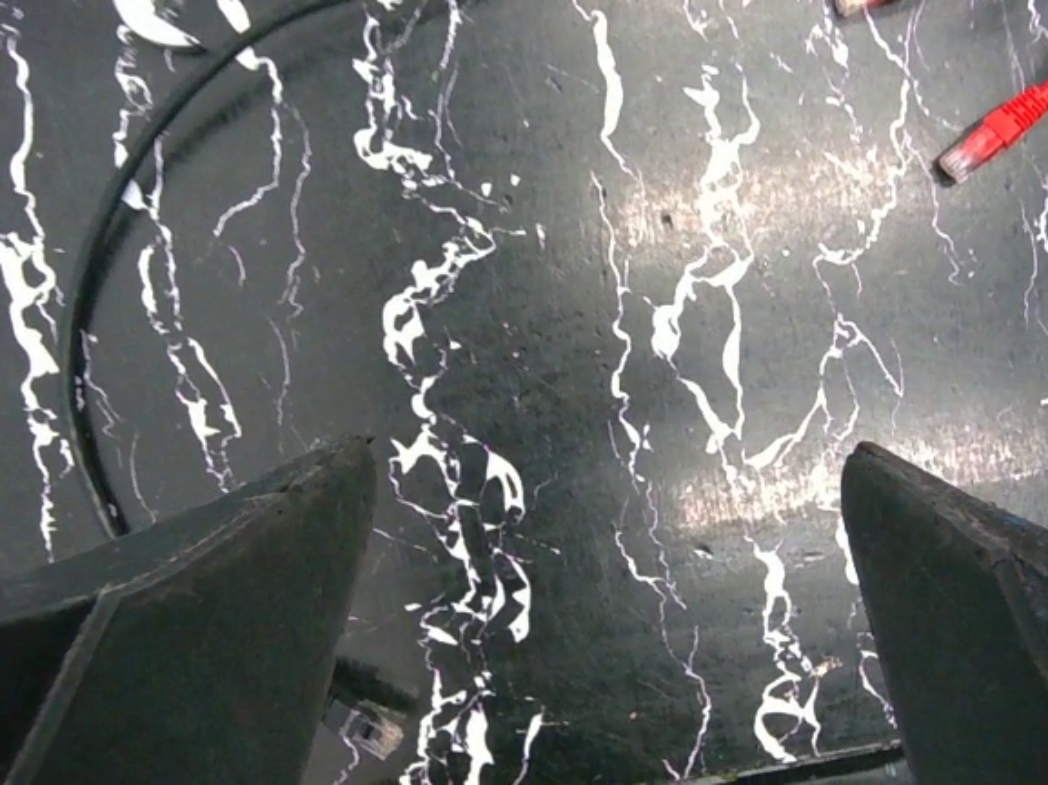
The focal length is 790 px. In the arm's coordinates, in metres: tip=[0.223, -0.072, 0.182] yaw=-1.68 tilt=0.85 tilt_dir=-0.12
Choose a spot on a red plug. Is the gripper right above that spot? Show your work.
Red plug: at (1014, 117)
Going straight down, the gripper lands at: (607, 389)
Error right in the image ≈ 0.155 m
Error up in the image ≈ 0.107 m
Image right, in the arm's axes = (cos(yaw), sin(yaw)) = (cos(-1.68), sin(-1.68)) = (-0.109, -0.994)
Image up, in the arm's axes = (-sin(yaw), cos(yaw)) = (0.994, -0.109)
Move = error right × image right + error up × image up = 0.155 × (-0.109, -0.994) + 0.107 × (0.994, -0.109) = (0.089, -0.166) m
Goal = tip + move = (0.223, -0.072) + (0.089, -0.166) = (0.312, -0.238) m
Length of the move = √(0.089² + (-0.166)²) = 0.188 m
Lined up (within 0.02 m)? 0.188 ≥ 0.02, so no
